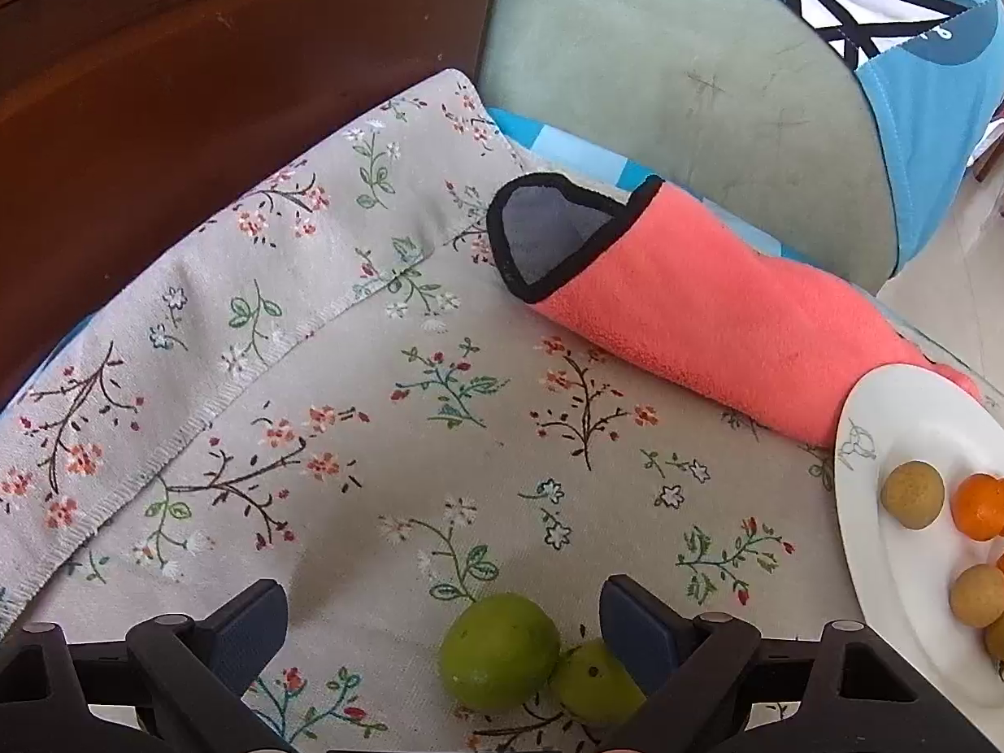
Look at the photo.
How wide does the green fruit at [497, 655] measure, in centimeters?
Roughly 3.2 centimeters.

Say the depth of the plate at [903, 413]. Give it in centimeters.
Roughly 23.5 centimeters.

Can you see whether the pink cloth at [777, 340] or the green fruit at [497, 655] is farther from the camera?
The pink cloth.

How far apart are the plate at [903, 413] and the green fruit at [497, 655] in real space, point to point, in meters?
Roughly 0.236 meters.

